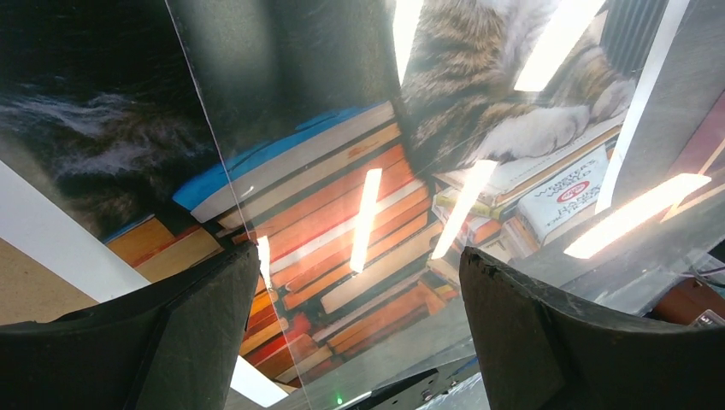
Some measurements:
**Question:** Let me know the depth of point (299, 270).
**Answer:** About 17.3 centimeters.

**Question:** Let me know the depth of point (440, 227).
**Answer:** About 20.5 centimeters.

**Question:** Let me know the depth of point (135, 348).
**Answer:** About 7.2 centimeters.

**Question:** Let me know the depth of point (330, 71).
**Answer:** About 12.1 centimeters.

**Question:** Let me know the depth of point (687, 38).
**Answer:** About 20.7 centimeters.

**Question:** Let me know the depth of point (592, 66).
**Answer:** About 18.2 centimeters.

